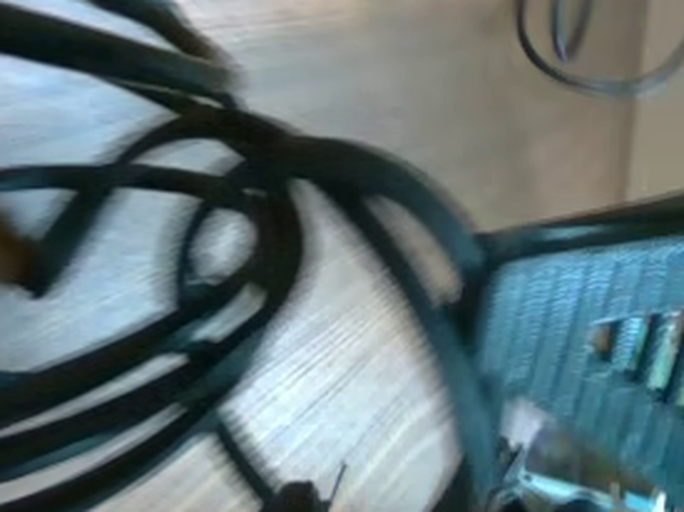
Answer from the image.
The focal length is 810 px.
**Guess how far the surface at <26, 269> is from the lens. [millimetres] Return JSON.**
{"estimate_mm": 209}

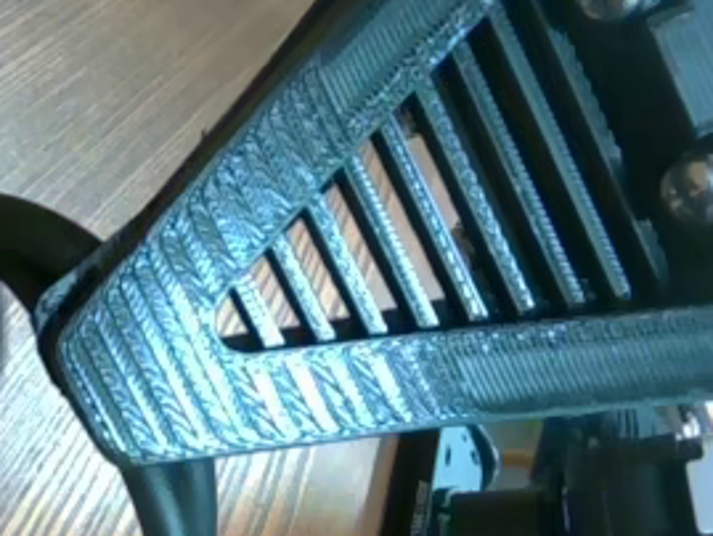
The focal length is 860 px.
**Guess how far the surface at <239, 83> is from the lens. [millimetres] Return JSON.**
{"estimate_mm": 457}

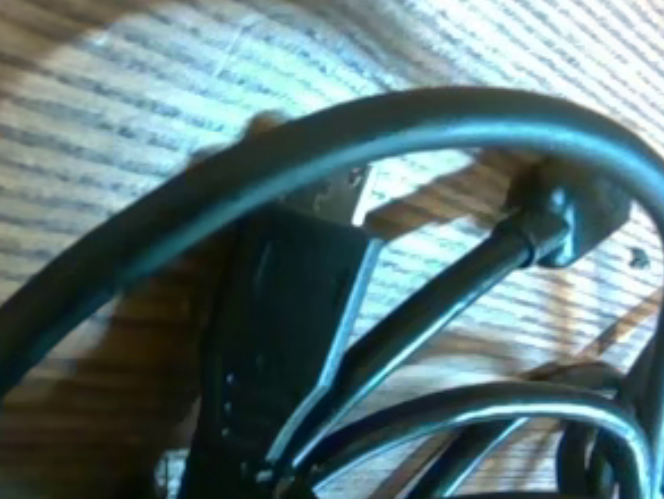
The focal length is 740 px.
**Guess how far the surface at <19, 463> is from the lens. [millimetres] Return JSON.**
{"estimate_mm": 78}

